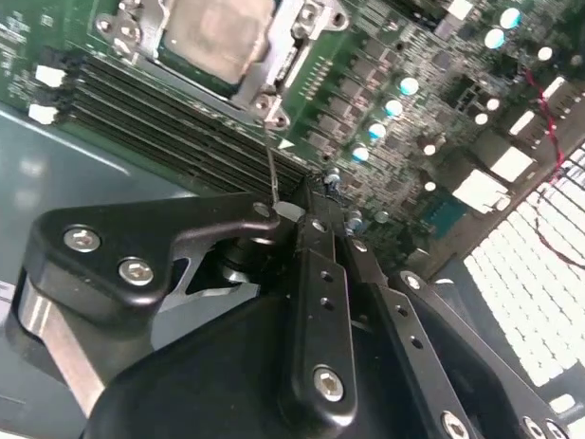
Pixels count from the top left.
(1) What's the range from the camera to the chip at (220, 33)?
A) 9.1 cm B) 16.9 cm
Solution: B
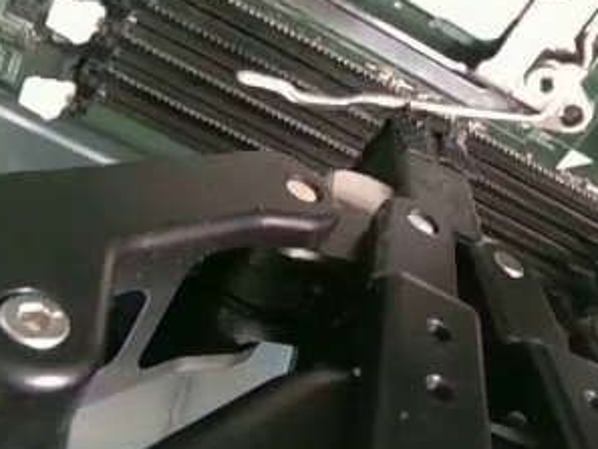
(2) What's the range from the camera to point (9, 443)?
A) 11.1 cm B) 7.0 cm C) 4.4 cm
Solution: B
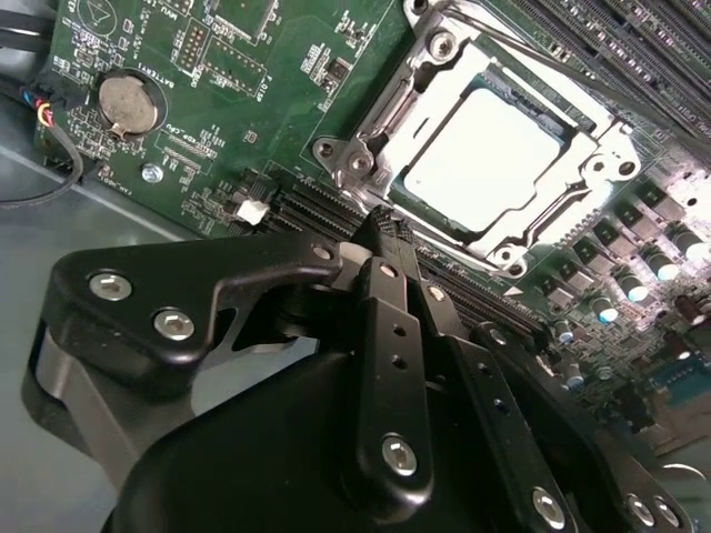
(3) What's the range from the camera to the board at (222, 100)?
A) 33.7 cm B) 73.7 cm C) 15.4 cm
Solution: C
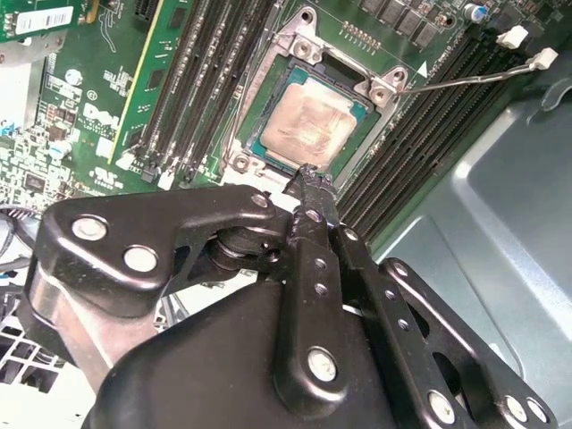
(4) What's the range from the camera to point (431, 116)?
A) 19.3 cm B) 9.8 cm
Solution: A
